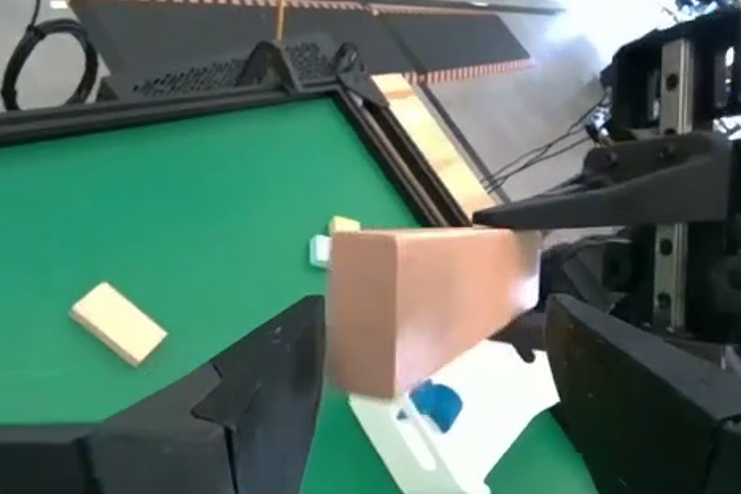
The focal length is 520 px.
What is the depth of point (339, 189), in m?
0.591
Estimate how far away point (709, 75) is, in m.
0.184
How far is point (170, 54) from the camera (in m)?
1.600
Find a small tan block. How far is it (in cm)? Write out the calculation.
Location: (118, 323)
Endpoints: (84, 295), (152, 351)
Apparent span = sqrt((152 - 84)^2 + (351 - 295)^2) = 88 px
True span ≈ 6.1 cm
Distance = focal length * true span / apparent span = 520 * 6.1 / 88 = 36.0 cm
